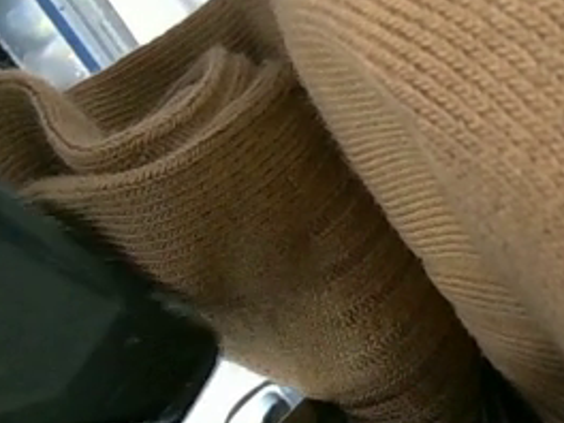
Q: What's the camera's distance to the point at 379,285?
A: around 11.6 centimetres
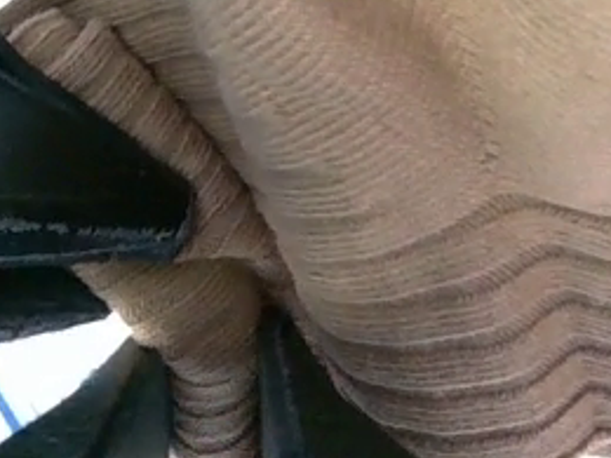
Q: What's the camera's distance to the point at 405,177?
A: around 10.5 centimetres
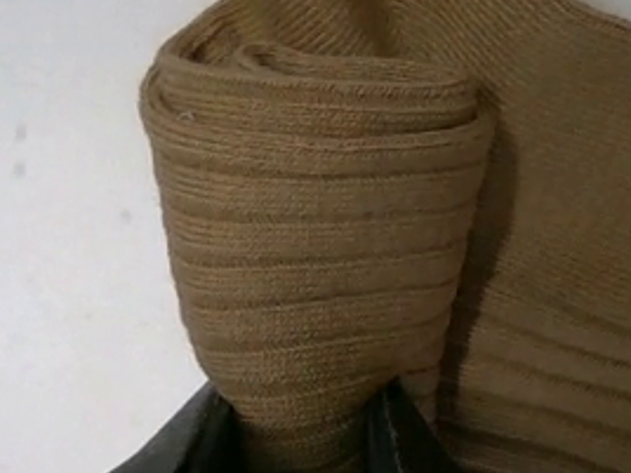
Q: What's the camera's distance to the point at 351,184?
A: around 12.2 centimetres
